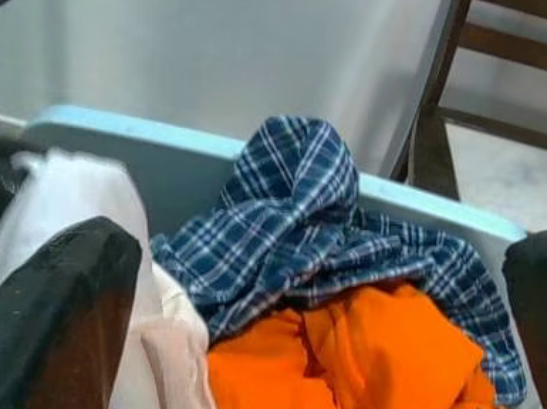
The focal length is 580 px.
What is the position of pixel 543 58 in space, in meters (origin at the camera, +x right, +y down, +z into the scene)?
(0.445, -0.239, 0.945)

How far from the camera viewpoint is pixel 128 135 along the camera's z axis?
1.221 feet

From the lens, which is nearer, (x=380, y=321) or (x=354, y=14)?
(x=380, y=321)

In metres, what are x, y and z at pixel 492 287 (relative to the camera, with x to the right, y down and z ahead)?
(0.136, 0.052, 0.351)

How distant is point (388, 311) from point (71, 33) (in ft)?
3.321

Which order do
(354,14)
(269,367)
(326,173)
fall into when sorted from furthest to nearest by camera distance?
(354,14)
(326,173)
(269,367)

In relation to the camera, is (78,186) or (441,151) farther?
(441,151)

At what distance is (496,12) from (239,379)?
900 millimetres

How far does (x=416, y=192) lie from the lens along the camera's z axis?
1.288 ft

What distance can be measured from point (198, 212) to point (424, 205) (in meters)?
0.153

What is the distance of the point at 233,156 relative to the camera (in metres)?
0.371

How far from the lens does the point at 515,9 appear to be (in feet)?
3.021

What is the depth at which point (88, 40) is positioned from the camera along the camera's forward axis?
1115 millimetres

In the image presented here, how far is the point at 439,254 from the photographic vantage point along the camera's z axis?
34.9 cm

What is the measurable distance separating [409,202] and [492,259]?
67 millimetres

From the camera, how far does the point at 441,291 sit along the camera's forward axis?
34.1 centimetres

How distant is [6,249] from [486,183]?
80.3 centimetres

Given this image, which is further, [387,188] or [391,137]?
[391,137]

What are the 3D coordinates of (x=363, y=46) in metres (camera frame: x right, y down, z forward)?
(0.164, -0.289, 1.058)

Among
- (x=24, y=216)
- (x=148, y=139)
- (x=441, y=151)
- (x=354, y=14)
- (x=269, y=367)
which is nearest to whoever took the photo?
(x=24, y=216)

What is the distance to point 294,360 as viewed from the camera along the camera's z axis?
275 millimetres

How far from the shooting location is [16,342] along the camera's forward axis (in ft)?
0.204

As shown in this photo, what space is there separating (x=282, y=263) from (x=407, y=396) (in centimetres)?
8.7
